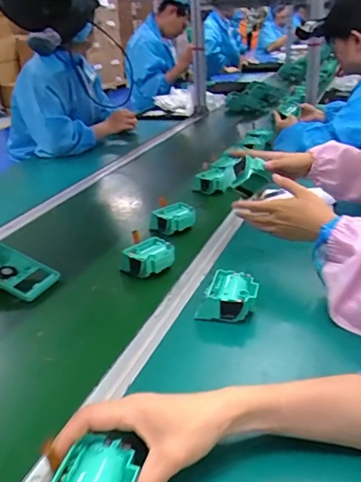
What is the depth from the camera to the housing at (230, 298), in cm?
66.6
